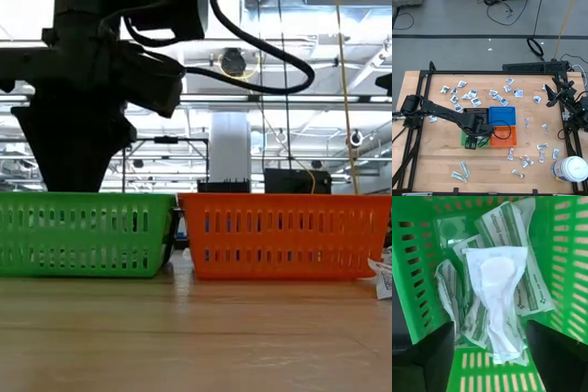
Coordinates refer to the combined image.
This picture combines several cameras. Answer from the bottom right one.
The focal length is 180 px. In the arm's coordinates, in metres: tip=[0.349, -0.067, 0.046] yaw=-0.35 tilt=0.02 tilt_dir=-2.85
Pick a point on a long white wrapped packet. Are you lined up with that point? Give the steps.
Long white wrapped packet: pixel (497, 299)
Where the gripper would land: (488, 320)
Error right in the picture ≈ 0.006 m
Error up in the picture ≈ 0.014 m
Picture right, in the arm's axes = (cos(yaw), sin(yaw)) = (cos(-0.35), sin(-0.35)) = (0.939, -0.343)
Picture up, in the arm's axes = (-sin(yaw), cos(yaw)) = (0.343, 0.939)
Move = error right * picture right + error up * picture up = 0.006 * (0.939, -0.343) + 0.014 * (0.343, 0.939) = (0.010, 0.011) m
New position = tip + move = (0.349, -0.067) + (0.010, 0.011) = (0.359, -0.056) m
Length of the move = sqrt(0.010^2 + 0.011^2) = 0.015 m
Lined up (within 0.02 m)? 0.015 < 0.02, so yes
